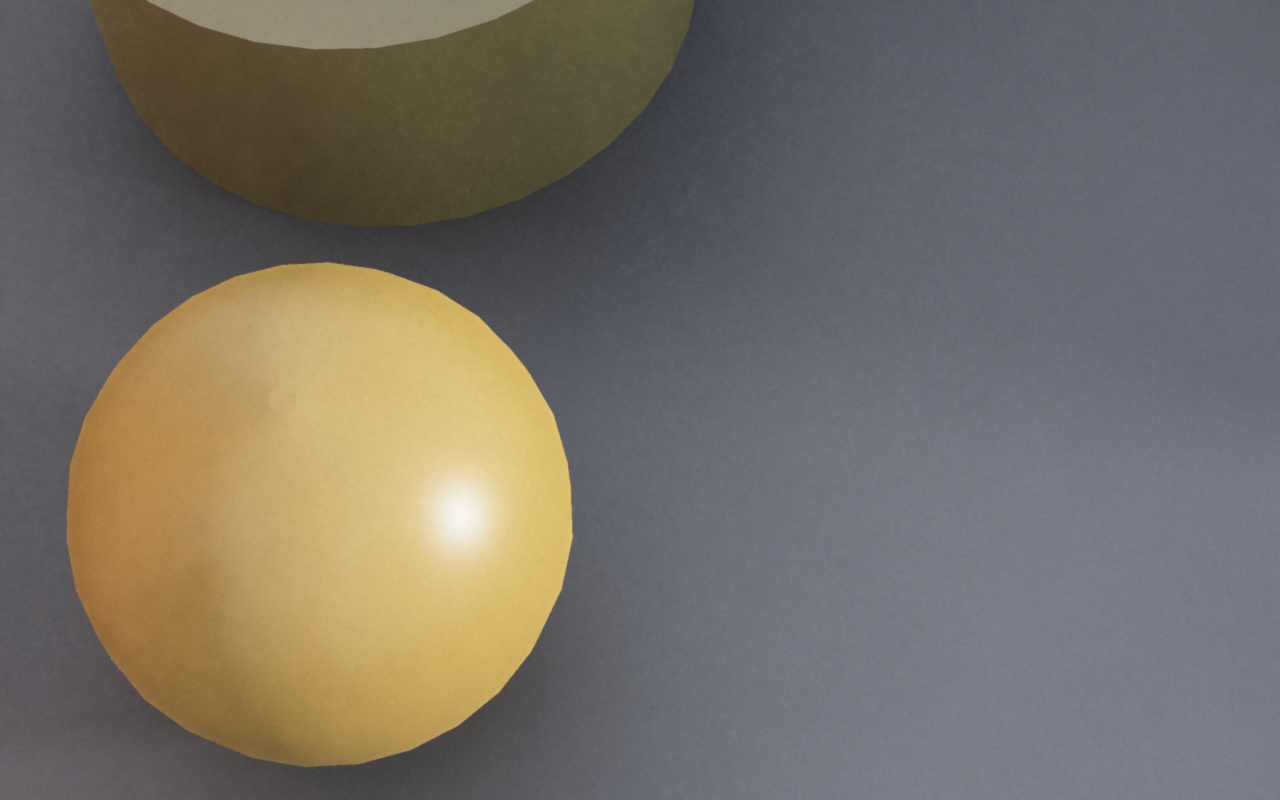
Do you think the spot at pixel [576, 542] or the ball at [319, 514] is closer to the camera?
Closer: the ball at [319, 514]

How far into the scene is the spot at pixel [434, 122], counting from the camera? Give it in centimetres.
Close to 37.3 cm.

Is it the case that the spot at pixel [369, 745] lies farther from the camera than the spot at pixel [567, 278]?
No

Depth of the spot at pixel [333, 587] from the viewer? Give it in centimetres.
30.6 cm.

Estimate the distance from the camera to the spot at pixel [1248, 306]. Give it in centimetres.
It's about 38.5 cm away.

What's the spatial distance between the ball at [319, 514] and the spot at pixel [369, 745]? Give it in centimetres.
Approximately 3.6 cm.

Calculate the distance from the spot at pixel [1248, 306] to the spot at pixel [576, 542]. Give it in centimetres.
Somewhere around 10.9 cm.

